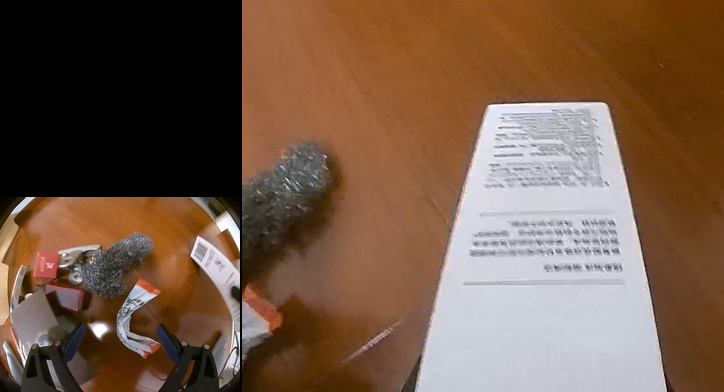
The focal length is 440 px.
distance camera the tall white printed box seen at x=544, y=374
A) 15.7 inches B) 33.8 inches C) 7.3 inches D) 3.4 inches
D) 3.4 inches
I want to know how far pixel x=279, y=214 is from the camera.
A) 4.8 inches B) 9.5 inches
B) 9.5 inches
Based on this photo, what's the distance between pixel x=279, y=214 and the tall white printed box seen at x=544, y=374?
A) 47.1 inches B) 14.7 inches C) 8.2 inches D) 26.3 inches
C) 8.2 inches
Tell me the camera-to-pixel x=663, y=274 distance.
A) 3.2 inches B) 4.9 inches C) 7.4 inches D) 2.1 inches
C) 7.4 inches
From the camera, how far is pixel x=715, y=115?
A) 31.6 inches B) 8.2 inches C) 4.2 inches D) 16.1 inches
B) 8.2 inches
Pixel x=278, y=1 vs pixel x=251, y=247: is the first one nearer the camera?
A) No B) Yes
A) No
